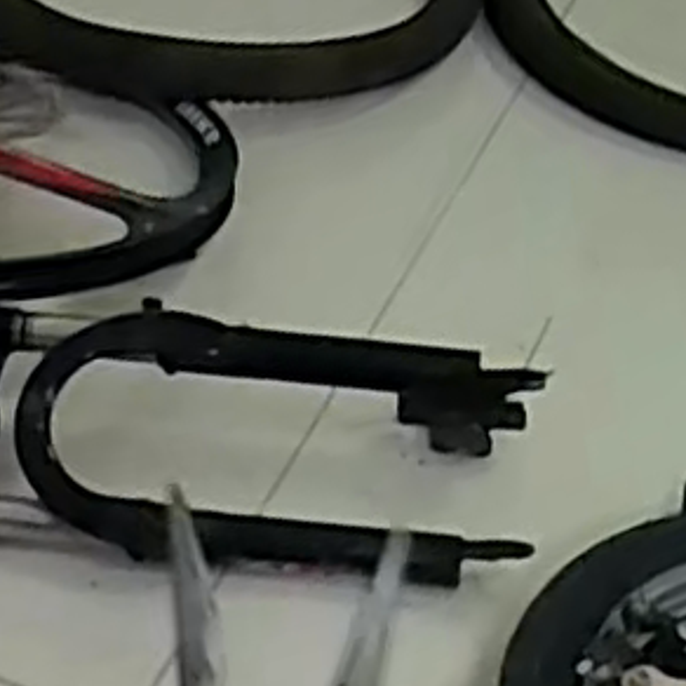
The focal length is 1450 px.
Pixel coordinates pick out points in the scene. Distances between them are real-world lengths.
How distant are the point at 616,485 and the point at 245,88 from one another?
484 millimetres

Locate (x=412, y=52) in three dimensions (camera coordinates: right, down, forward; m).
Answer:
(0.061, -0.256, 1.282)

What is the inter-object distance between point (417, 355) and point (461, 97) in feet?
1.483

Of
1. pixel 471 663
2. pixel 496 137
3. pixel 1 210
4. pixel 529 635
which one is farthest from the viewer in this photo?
pixel 496 137

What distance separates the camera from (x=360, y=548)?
0.852 m

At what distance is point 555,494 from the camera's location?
921mm

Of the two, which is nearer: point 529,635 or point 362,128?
point 529,635

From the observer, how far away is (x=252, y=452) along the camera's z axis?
90.8 centimetres

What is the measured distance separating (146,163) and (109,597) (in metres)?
0.385

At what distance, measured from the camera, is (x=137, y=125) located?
3.798 ft

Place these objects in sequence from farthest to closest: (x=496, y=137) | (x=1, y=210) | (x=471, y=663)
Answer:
(x=496, y=137)
(x=1, y=210)
(x=471, y=663)

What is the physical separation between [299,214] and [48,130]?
8.14 inches

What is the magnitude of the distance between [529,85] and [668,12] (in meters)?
0.207

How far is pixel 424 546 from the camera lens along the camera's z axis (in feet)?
2.788

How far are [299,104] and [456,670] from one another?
0.544 metres

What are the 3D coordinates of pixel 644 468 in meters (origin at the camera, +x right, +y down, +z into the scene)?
(0.195, 0.081, 0.933)

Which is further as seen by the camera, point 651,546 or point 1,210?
point 1,210

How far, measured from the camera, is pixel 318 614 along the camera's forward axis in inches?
34.49

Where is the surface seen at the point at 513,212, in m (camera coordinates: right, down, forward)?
(0.136, -0.104, 1.155)

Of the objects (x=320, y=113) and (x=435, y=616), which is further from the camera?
(x=320, y=113)

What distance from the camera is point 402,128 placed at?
1245mm

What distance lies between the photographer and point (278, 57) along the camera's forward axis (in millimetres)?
1206

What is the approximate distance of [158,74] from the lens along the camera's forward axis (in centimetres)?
119.0
